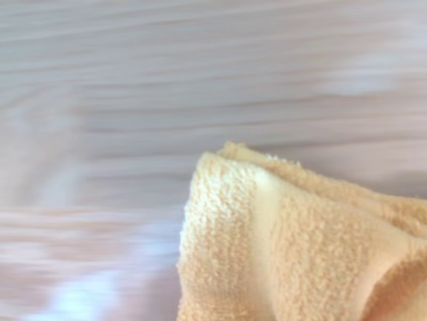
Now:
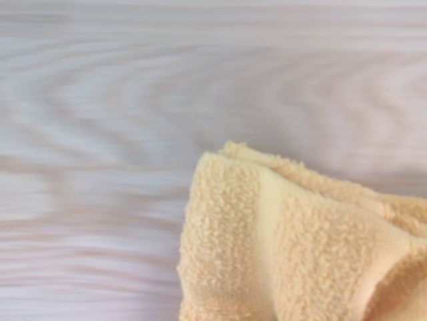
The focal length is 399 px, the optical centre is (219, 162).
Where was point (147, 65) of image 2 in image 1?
out of view
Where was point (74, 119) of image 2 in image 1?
out of view
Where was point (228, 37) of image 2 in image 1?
out of view
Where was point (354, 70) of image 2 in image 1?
out of view
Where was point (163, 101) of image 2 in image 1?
out of view
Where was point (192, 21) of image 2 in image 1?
out of view
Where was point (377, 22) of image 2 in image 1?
out of view
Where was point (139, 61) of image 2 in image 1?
out of view
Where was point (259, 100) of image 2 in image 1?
out of view
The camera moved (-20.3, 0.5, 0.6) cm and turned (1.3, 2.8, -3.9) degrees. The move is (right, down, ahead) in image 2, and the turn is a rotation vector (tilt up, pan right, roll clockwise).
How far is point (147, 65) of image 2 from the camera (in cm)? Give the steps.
Match in image 1: out of view, so can't triangulate
Depth by eye ≈ 17.1 cm
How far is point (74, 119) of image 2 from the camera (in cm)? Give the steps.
Match in image 1: out of view, so can't triangulate
Depth by eye ≈ 16.9 cm
